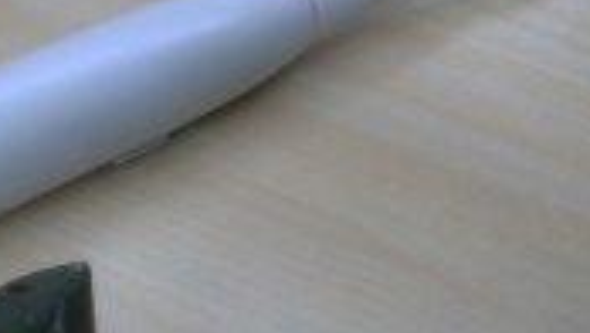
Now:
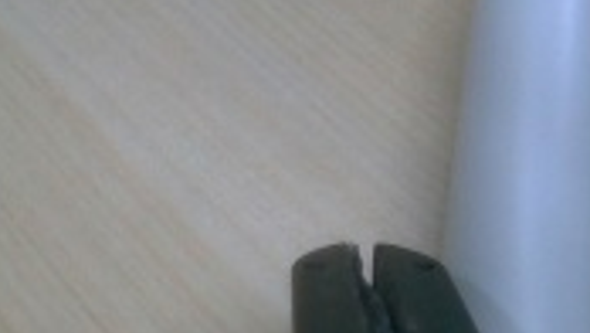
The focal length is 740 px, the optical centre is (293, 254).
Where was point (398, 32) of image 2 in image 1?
out of view
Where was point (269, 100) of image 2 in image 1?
out of view
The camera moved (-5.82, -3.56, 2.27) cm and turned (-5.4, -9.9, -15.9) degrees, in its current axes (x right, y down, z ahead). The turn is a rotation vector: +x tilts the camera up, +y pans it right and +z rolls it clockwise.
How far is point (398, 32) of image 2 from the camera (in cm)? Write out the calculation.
In image 1: out of view, so can't triangulate
Depth ~ 15.3 cm
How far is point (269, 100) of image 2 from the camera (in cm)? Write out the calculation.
In image 1: out of view, so can't triangulate
Depth ~ 14.7 cm
